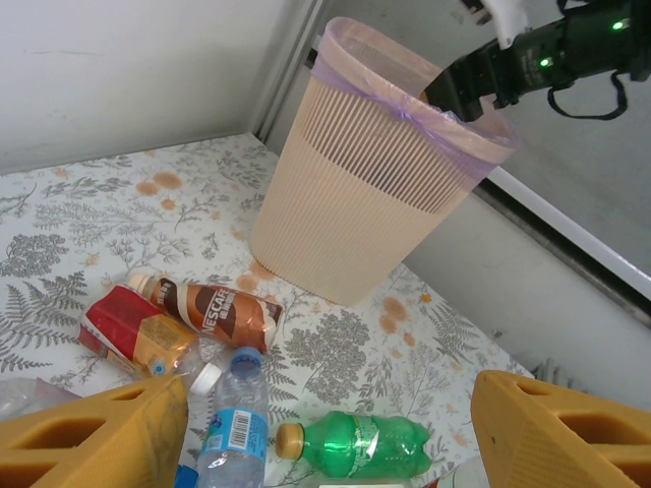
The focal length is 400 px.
<question>In this camera frame, is the green soda bottle at (x=366, y=443) above or below where the gripper is pointing, i.e. should it move up or down?</question>
<answer>Go down to aim at the green soda bottle at (x=366, y=443).</answer>
<question>Is the Nescafe bottle at (x=219, y=310) beyond where the jaws end up after a 45 cm advance along their pointing direction?</question>
<answer>No</answer>
<question>Along the direction of approach, how far does the green soda bottle at (x=366, y=443) lie ahead of the tips?</question>
<answer>Something like 18.8 cm.</answer>
<question>gripper has to go right for the Nescafe bottle at (x=219, y=310)?</question>
<answer>No</answer>
<question>Left or right of the claw is the green soda bottle at (x=366, y=443)?</question>
<answer>Right, I think.</answer>
